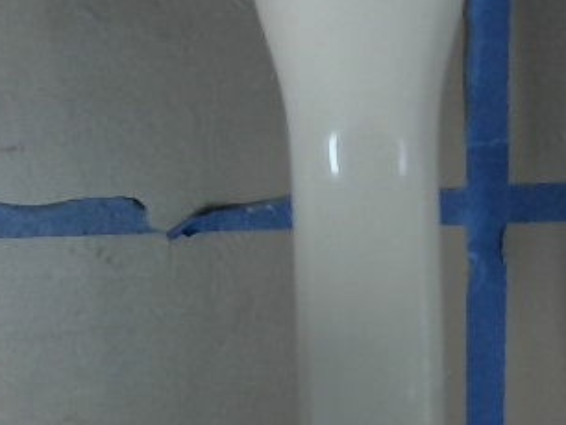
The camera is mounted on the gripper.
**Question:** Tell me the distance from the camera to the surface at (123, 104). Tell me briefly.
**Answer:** 0.207 m, roughly.

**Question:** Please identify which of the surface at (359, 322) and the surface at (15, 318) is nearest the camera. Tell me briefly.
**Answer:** Should be the surface at (359, 322).

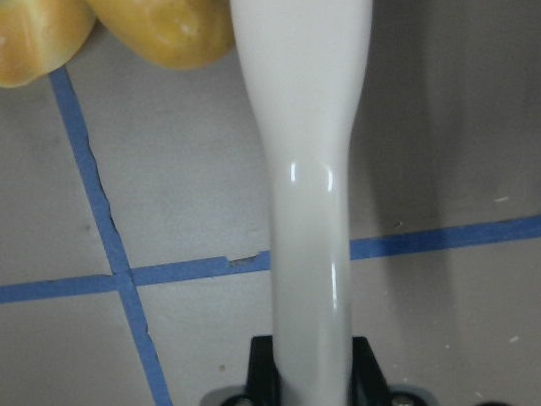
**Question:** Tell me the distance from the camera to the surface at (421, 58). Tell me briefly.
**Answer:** 0.182 m, roughly.

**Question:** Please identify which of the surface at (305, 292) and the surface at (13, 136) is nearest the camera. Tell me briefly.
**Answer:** Should be the surface at (305, 292).

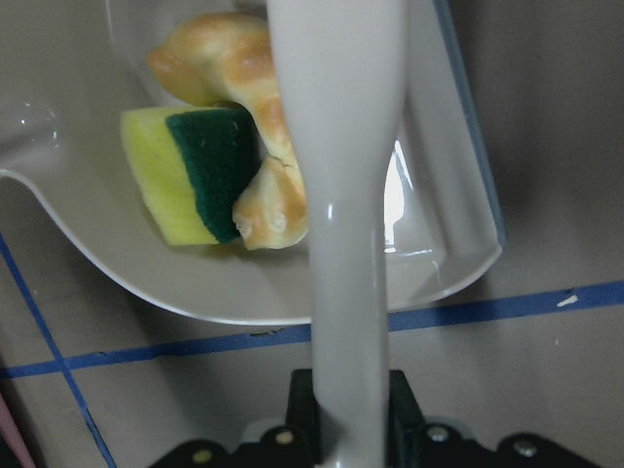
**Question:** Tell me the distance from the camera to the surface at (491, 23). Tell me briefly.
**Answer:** 0.166 m, roughly.

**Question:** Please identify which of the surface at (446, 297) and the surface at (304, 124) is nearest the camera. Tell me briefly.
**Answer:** Should be the surface at (304, 124).

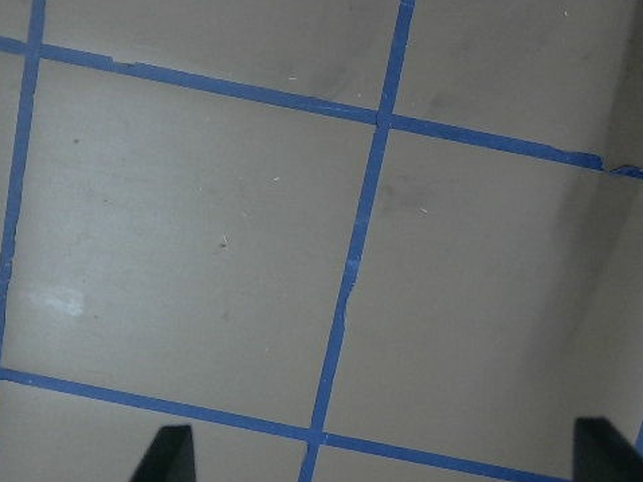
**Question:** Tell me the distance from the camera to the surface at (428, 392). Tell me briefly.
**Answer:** 0.463 m, roughly.

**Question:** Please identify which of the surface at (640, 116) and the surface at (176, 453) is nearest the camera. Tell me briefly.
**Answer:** Should be the surface at (176, 453).

